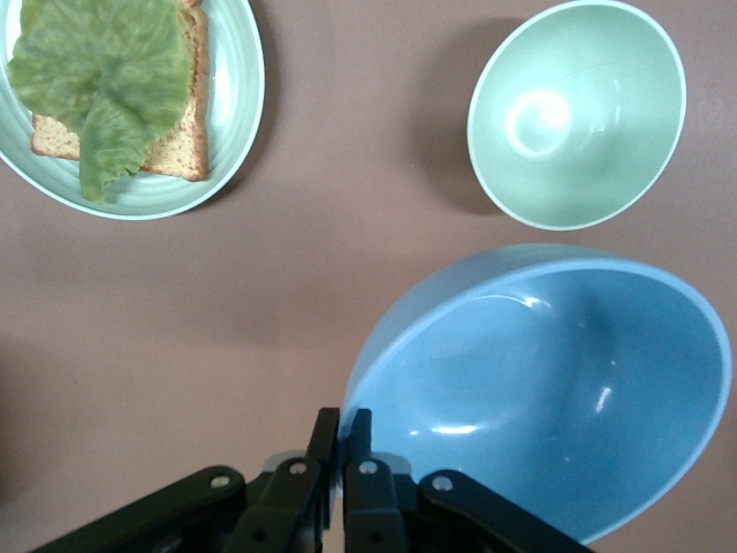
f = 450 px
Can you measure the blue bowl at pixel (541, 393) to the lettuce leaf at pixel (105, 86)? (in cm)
Taking depth into account, the blue bowl at pixel (541, 393) and the lettuce leaf at pixel (105, 86) are 31.0 cm apart.
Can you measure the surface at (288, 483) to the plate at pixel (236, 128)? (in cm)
Taking depth into account, the surface at (288, 483) and the plate at pixel (236, 128) are 26.5 cm apart.
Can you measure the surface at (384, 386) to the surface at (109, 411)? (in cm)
Taking depth into account, the surface at (384, 386) and the surface at (109, 411) are 34.0 cm apart.
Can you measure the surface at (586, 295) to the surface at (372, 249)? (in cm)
Taking depth into account, the surface at (586, 295) and the surface at (372, 249) are 20.7 cm apart.
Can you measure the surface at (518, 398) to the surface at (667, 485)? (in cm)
Taking depth into account, the surface at (518, 398) and the surface at (667, 485) are 6.0 cm apart.
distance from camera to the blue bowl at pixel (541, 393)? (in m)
The camera sees the blue bowl at pixel (541, 393) at a depth of 0.195 m.
